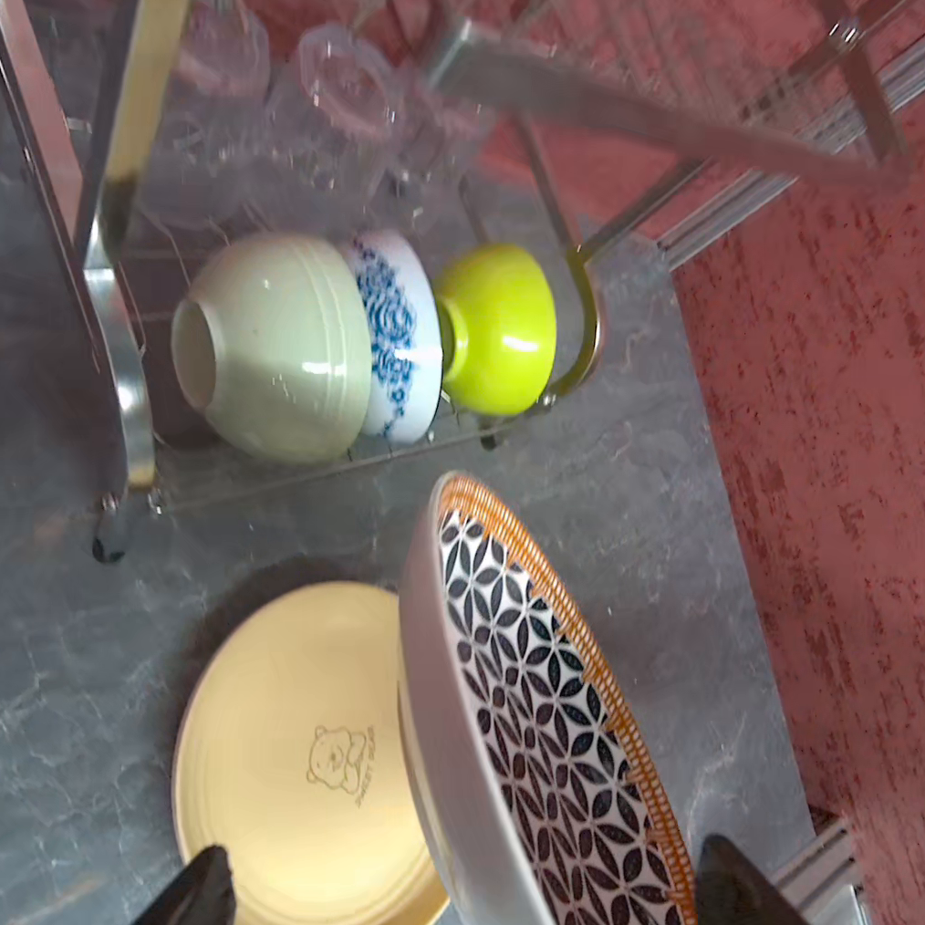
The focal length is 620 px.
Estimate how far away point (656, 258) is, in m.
0.82
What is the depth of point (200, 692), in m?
0.32
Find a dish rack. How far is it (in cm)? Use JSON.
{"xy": [486, 35], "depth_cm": 9.9}
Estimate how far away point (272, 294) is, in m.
0.28
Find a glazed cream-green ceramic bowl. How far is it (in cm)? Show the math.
Location: (274, 358)
Endpoints: (171, 348), (370, 348)
Apparent span = 370 − 171 = 199 px
Actual span ≈ 9.7 cm
Depth = focal length × actual span / apparent span = 620 × 9.7 / 199 = 30.2 cm
